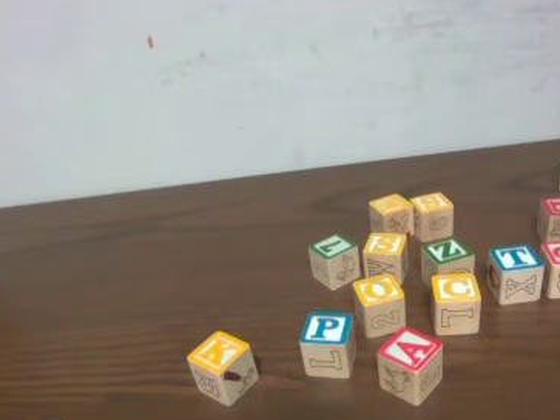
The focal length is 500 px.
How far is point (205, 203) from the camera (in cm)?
57.8
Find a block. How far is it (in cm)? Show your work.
Location: (221, 359)
Edge pixels: (200, 343), (246, 389)
Apparent size = √((246 - 200)² + (389 - 343)²) = 65 px
Real size ≈ 4.2 cm
Depth = focal length · real size / apparent size = 500 · 4.2 / 65 = 32.3 cm
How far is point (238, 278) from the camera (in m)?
0.439
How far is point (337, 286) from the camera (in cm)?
40.5
